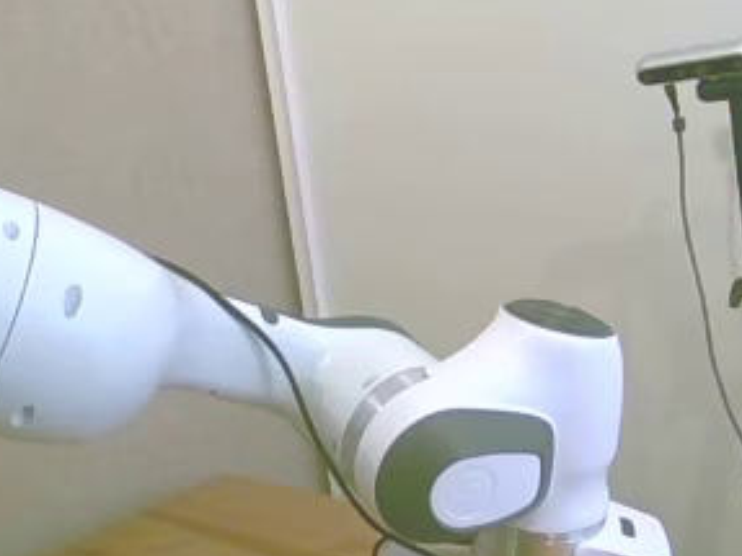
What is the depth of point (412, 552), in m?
0.692
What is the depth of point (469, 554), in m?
0.689
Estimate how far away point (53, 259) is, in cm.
44.4
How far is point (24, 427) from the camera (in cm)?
46.5
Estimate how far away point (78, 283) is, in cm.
44.8
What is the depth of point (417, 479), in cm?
55.8
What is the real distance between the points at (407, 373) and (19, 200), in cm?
23.8
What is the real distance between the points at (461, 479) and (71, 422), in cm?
21.3
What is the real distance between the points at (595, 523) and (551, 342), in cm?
12.9
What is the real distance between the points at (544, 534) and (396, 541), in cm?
11.1
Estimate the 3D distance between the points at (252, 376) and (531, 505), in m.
0.184
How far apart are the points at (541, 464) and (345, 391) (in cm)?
12.4
